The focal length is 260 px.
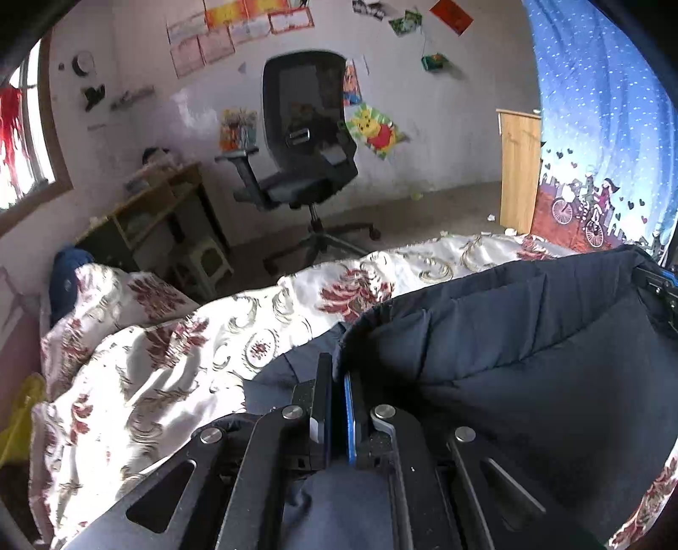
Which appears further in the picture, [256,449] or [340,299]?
[340,299]

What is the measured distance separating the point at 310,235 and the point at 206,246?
0.651 m

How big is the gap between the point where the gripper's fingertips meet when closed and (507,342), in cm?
11.5

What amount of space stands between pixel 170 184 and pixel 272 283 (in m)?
0.756

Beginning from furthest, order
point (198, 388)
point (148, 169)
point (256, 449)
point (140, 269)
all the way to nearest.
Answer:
point (148, 169), point (140, 269), point (198, 388), point (256, 449)

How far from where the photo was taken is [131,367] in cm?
32.6

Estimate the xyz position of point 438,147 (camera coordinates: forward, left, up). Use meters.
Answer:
(1.673, -0.798, 1.141)

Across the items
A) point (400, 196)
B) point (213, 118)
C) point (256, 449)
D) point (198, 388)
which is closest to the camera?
point (256, 449)

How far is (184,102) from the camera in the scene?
3.740 feet

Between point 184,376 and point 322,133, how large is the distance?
0.921 m

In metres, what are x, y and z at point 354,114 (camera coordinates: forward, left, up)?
(1.457, -0.134, 1.221)

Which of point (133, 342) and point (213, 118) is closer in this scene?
point (133, 342)

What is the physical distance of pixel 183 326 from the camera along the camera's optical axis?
46.7 centimetres

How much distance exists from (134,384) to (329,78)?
1.103 meters

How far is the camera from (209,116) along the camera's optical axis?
125.9 centimetres

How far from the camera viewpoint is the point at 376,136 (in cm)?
157.8

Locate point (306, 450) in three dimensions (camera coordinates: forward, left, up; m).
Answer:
(0.067, 0.009, -0.046)

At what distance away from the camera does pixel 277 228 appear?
184.0 cm

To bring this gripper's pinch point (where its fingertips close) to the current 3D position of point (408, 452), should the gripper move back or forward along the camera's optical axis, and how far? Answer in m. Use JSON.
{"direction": "back", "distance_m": 0.074}

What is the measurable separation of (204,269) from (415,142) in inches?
66.53

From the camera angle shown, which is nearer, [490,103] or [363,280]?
[363,280]

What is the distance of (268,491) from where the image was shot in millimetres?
45

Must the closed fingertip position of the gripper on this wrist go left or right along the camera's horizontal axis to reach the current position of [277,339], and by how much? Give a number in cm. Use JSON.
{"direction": "left", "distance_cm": 9.0}

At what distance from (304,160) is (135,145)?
52.63 inches

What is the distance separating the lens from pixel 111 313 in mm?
409

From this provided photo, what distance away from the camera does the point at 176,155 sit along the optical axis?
1344 mm

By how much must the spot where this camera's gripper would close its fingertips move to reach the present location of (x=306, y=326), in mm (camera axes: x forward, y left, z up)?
(259, 43, -13)
